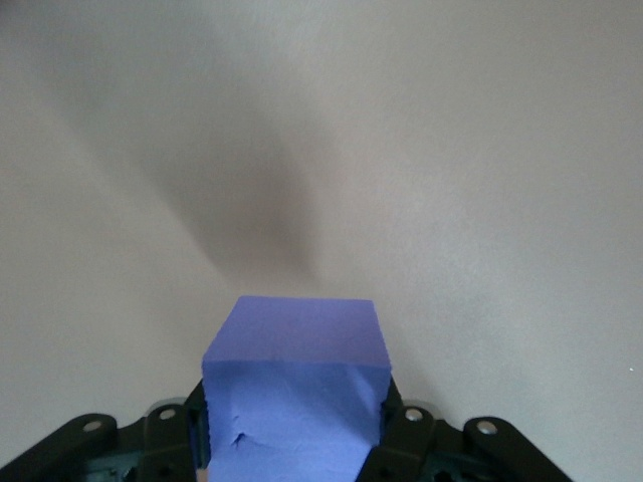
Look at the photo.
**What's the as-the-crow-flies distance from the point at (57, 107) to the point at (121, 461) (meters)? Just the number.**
0.223

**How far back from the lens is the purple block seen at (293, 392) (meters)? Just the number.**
0.120

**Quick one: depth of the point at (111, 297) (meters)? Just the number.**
0.275

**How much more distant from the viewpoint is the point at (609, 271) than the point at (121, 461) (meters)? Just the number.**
0.157

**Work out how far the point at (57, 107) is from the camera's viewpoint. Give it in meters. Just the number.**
0.236

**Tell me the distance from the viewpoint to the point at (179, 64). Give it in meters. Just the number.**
0.227

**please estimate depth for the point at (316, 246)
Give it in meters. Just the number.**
0.259

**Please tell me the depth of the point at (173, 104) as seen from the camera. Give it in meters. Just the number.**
0.234

